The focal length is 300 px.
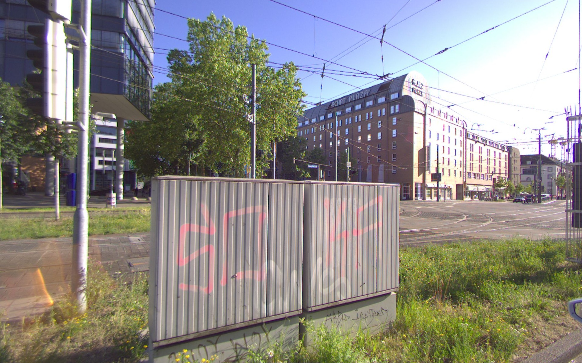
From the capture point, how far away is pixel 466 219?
54.7 ft

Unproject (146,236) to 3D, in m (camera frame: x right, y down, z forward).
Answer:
(-4.77, 1.65, 9.70)

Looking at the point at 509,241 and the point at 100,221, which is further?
the point at 100,221

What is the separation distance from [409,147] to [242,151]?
153 feet

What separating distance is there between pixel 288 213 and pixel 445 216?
18903 mm

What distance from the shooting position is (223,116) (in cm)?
2980

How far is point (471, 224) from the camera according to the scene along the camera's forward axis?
14799 millimetres

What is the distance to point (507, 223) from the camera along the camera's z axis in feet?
49.3

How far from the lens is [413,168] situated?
66.9 m

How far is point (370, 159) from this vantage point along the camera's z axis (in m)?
75.8

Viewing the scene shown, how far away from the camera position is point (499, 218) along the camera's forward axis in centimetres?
1790

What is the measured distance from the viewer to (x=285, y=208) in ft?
7.96

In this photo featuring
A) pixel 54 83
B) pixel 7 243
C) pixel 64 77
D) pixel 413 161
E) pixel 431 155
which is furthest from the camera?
pixel 431 155

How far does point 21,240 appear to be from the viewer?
8.68 meters

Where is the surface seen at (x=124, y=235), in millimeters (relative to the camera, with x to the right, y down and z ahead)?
(-5560, 1645, 9854)

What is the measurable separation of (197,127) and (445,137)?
70256 millimetres

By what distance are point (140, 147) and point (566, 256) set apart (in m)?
54.2

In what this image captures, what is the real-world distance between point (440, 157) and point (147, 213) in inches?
2984

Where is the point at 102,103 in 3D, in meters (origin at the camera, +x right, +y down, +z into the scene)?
(-20.39, -8.24, 31.87)

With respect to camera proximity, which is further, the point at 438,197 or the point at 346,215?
the point at 438,197

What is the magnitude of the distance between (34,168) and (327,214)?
68.4 meters

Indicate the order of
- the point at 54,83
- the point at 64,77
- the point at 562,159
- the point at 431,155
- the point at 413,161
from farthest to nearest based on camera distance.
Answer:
1. the point at 431,155
2. the point at 413,161
3. the point at 562,159
4. the point at 64,77
5. the point at 54,83

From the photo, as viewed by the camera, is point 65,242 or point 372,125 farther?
point 372,125
